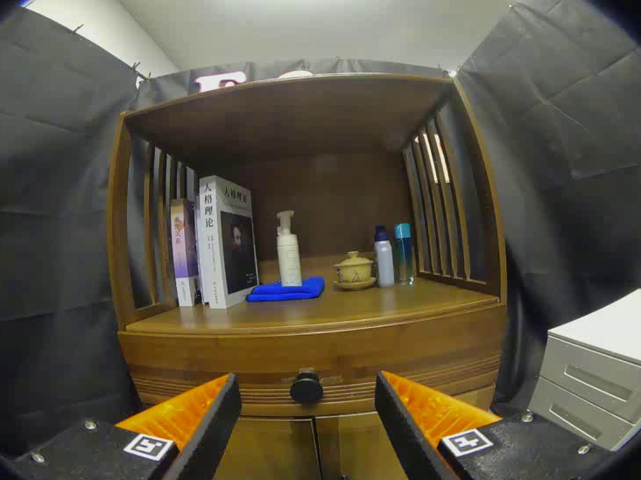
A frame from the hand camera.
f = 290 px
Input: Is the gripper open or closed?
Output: The gripper is open.
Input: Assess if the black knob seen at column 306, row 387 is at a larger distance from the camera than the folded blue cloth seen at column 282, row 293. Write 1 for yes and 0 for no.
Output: 0
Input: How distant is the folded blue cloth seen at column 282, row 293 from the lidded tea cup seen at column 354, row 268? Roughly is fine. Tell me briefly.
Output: 14 centimeters or so.
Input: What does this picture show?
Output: A gripper with orange fingers faces a wooden cabinet whose open shelf holds books, bottles, a blue cloth and a lidded cup.
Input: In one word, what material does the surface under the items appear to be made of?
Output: Wood
